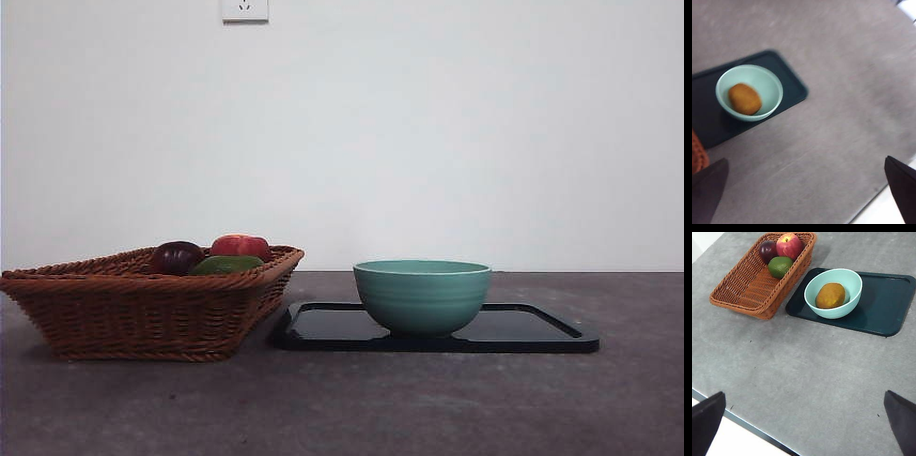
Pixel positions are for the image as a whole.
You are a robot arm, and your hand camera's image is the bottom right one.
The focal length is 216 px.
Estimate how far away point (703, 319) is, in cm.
61.5
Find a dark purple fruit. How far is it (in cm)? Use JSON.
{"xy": [767, 250], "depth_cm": 59.3}
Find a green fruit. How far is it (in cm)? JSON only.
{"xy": [779, 266], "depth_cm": 55.2}
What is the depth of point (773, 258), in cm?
57.2
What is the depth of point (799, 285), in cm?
57.0
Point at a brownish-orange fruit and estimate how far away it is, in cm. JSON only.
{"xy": [829, 295], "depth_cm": 45.2}
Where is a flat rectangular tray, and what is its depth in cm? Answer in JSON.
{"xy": [885, 303], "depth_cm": 45.6}
